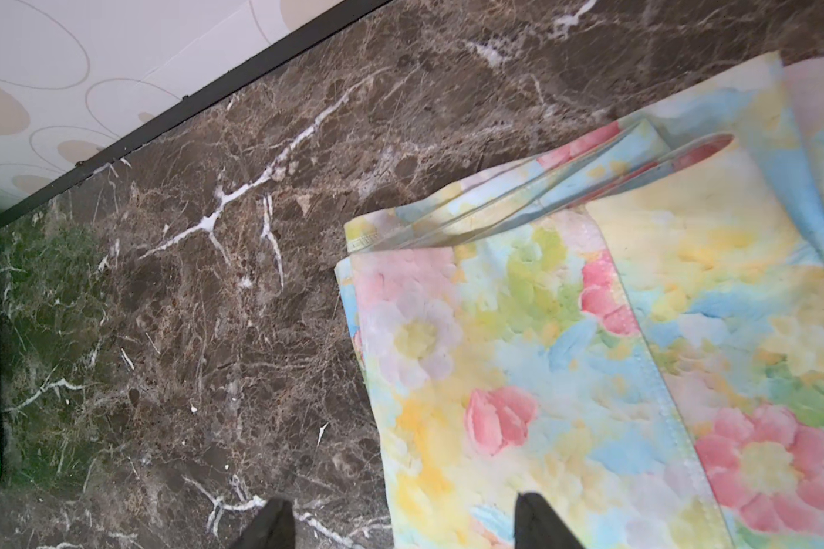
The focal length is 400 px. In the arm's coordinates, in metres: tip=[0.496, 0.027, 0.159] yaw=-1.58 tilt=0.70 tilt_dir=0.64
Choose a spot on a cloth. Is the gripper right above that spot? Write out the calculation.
Cloth: pixel (626, 335)
Spot straight below the gripper: (501, 422)
Gap right in the picture ≈ 0.054 m
Gap up in the picture ≈ 0.037 m
Picture right, in the arm's axes = (cos(yaw), sin(yaw)) = (cos(-1.58), sin(-1.58)) = (-0.009, -1.000)
Picture up, in the arm's axes = (-sin(yaw), cos(yaw)) = (1.000, -0.009)
Move = gap right · picture right + gap up · picture up = 0.054 · (-0.009, -1.000) + 0.037 · (1.000, -0.009) = (0.037, -0.054) m
Goal = tip + move = (0.496, 0.027) + (0.037, -0.054) = (0.533, -0.027) m
Length of the move = √(0.037² + (-0.054)²) = 0.065 m
Lined up (within 0.02 m)? 0.065 ≥ 0.02, so no
